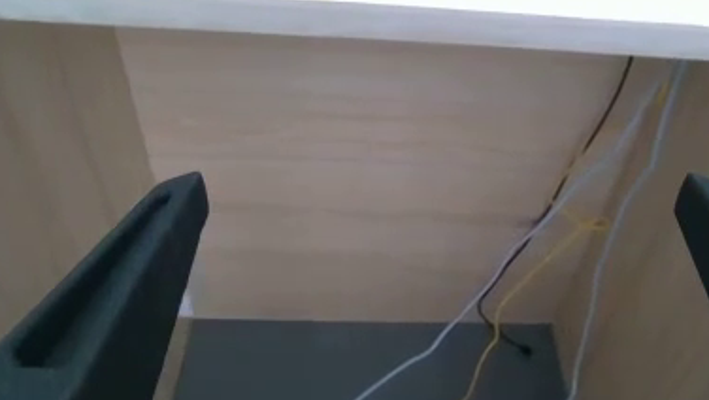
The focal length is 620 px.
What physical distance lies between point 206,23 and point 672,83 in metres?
0.72

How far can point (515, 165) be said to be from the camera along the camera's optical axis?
0.94 metres

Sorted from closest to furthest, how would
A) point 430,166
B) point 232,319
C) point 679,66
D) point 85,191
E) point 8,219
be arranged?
1. point 8,219
2. point 85,191
3. point 679,66
4. point 430,166
5. point 232,319

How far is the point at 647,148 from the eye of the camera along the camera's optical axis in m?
0.87

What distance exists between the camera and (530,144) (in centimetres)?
91.6

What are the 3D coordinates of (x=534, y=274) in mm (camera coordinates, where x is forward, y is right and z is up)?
(1124, 330, -139)

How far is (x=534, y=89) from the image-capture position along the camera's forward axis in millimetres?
850

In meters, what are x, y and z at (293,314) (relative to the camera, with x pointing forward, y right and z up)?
(1.223, -0.120, -0.225)

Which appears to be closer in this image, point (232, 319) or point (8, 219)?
point (8, 219)

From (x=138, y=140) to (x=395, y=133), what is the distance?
14.03 inches

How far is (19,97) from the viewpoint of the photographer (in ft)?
1.91

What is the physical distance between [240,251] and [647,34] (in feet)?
2.91

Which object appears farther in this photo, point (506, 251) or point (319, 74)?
point (506, 251)

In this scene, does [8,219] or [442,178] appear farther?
[442,178]

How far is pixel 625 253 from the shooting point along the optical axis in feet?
3.06

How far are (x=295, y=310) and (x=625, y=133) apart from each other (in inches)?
26.75

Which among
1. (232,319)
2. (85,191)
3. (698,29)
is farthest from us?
(232,319)

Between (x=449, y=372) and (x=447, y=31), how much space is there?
962mm

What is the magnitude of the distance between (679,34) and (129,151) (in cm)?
72.3

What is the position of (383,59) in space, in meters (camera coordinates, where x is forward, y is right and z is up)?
(0.824, 0.038, 0.183)

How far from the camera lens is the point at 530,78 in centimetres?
83.8

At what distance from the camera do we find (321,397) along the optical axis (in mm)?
1119

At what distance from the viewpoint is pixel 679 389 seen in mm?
778
